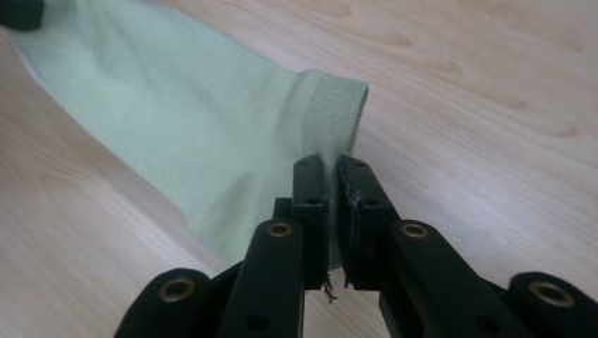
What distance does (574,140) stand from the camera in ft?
0.614

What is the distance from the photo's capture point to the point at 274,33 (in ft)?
0.718

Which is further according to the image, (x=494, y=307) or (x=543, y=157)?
(x=543, y=157)

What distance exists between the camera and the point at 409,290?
0.061m

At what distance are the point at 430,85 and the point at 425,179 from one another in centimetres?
6.5

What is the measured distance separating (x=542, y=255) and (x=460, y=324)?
0.558 ft

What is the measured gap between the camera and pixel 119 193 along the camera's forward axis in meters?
0.196

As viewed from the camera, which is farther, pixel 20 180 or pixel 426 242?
pixel 20 180

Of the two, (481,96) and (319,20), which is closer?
(481,96)

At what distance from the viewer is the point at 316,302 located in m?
0.173

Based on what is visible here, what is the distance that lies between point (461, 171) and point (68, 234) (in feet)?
0.813

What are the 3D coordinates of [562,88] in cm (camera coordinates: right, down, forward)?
(17.0, -5.2, 19.6)

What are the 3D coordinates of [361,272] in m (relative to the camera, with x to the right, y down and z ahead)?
(0.016, 0.027, 0.080)

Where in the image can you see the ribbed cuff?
(332, 111)

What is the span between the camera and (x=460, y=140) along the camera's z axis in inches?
7.55

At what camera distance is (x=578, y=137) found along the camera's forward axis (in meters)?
0.188

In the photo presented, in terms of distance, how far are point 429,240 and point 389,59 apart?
0.169 metres

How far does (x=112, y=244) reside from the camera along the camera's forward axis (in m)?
0.188
